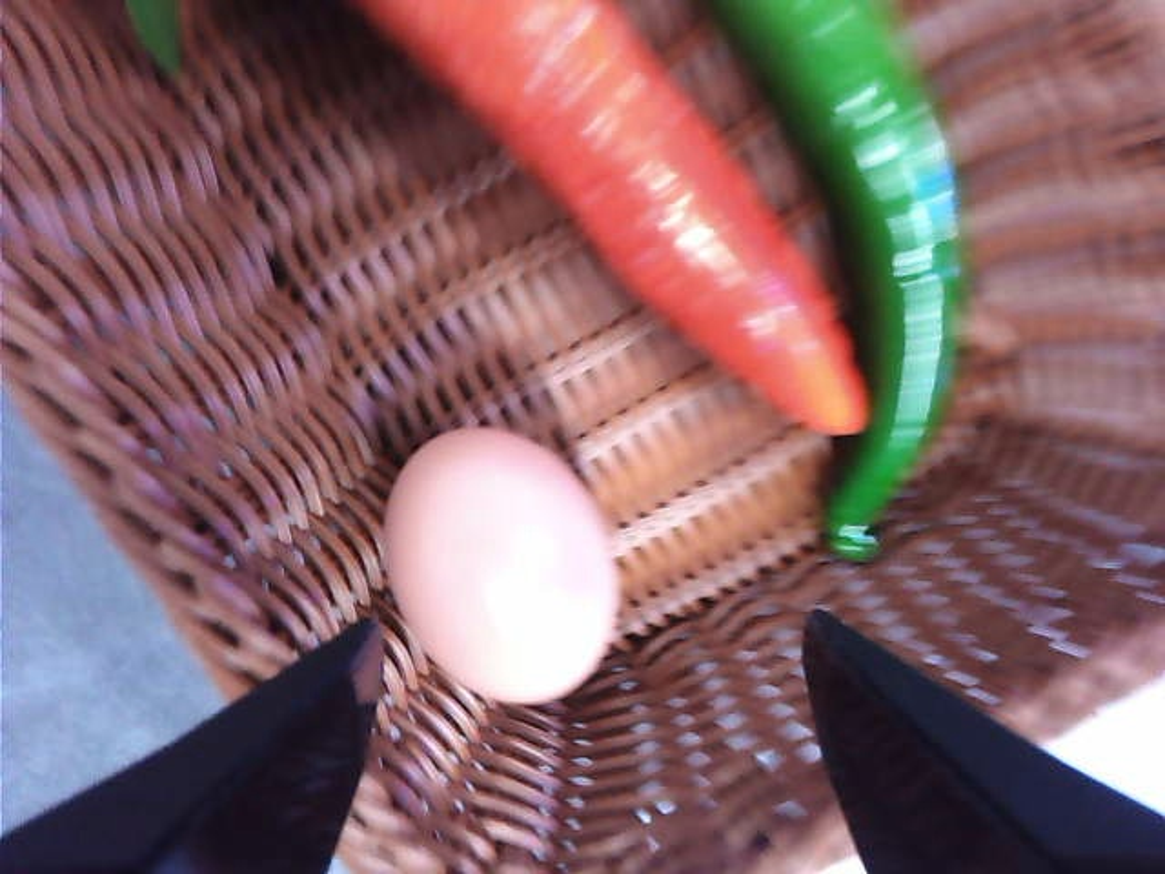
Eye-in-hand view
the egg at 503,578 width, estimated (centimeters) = 4.5
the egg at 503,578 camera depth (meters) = 0.157
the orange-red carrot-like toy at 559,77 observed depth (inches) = 5.9
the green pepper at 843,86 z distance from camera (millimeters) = 156
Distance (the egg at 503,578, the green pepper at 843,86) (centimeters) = 11.3
